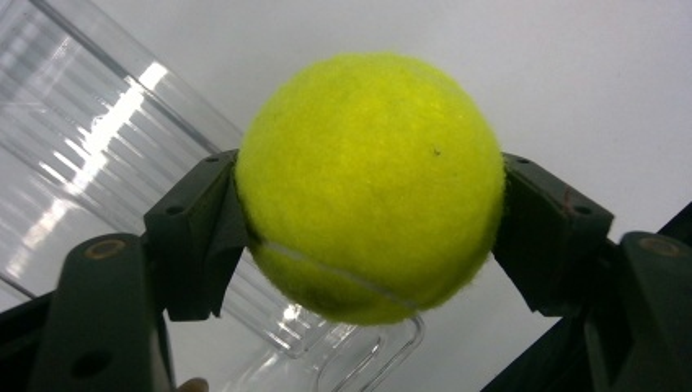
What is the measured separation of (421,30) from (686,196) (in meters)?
0.203

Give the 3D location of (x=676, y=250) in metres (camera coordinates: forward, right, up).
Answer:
(0.068, 0.065, -0.011)

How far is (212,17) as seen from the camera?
18.6 cm

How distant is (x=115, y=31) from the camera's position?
18.4 cm

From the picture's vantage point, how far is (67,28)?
0.598 ft

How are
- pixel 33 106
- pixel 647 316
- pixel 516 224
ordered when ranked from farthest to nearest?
pixel 33 106, pixel 516 224, pixel 647 316

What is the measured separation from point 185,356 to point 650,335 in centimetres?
24.3

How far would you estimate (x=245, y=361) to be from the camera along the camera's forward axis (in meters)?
0.230

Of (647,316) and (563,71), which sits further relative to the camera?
(563,71)

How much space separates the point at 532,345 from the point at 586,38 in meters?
0.201

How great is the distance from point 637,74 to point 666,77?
0.73 inches

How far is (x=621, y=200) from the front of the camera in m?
0.224

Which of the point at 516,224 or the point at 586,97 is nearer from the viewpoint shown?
the point at 516,224

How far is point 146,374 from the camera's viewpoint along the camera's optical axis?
0.046m

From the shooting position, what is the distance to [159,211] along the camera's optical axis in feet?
0.235

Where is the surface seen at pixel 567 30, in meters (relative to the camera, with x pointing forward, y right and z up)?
(0.199, 0.127, 0.094)

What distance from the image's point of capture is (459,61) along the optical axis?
199 millimetres

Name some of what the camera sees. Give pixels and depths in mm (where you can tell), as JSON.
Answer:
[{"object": "yellow tennis ball", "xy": [369, 185], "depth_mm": 73}, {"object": "clear plastic tray", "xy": [98, 154]}]
